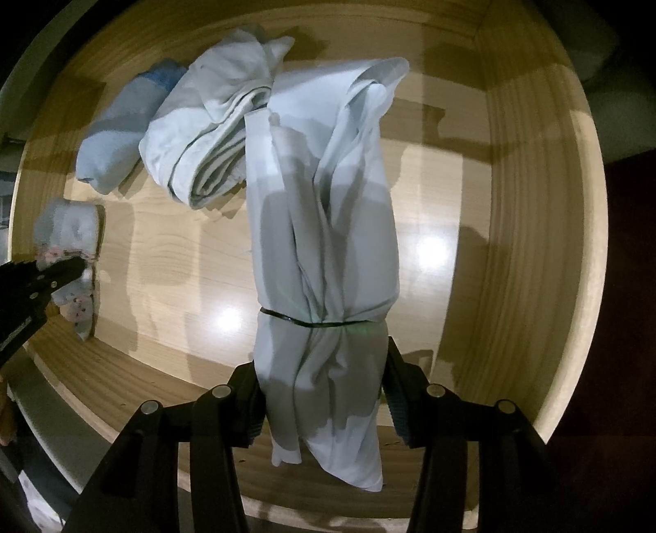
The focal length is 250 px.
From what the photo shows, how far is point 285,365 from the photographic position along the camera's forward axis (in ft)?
0.26

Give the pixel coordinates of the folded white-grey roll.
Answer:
(212,135)

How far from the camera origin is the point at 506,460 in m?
0.04

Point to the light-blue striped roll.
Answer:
(118, 135)

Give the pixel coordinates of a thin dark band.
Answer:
(311, 322)

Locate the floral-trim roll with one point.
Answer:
(73, 234)
